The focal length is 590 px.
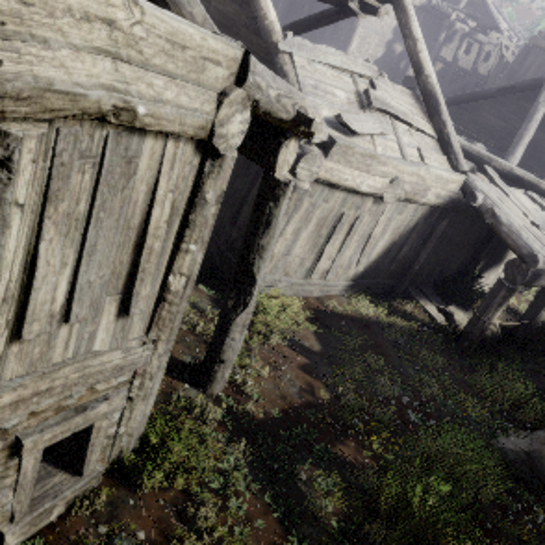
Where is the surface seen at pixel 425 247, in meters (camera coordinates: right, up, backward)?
(3.55, 0.63, -14.15)

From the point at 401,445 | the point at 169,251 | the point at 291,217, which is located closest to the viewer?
the point at 169,251

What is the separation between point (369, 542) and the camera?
7.54m

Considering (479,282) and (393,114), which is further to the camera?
(479,282)

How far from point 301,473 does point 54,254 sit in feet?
17.1

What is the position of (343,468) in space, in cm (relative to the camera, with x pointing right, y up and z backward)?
(97, -271, -851)

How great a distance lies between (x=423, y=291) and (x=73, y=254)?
38.7 ft

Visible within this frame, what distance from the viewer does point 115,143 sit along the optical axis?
4.13 m

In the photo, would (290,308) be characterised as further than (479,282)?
No

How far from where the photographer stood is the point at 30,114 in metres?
3.25

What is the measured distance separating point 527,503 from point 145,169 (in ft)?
27.0

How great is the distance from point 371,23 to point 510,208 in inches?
1071

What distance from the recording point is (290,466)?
810cm

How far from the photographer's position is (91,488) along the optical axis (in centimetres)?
652

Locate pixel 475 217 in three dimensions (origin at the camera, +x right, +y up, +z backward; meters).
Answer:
(4.93, 1.38, -14.77)

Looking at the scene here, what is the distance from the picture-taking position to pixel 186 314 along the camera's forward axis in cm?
1003

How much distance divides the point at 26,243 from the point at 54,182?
431 millimetres

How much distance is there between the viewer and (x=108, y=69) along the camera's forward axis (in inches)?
144

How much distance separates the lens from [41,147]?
3391 millimetres

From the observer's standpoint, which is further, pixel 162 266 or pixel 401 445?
pixel 401 445

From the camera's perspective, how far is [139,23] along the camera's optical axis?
375 cm

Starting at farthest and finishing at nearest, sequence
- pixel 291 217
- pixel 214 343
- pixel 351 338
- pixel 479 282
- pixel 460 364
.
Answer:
pixel 479 282 → pixel 460 364 → pixel 351 338 → pixel 291 217 → pixel 214 343

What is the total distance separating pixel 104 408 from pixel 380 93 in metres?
9.01
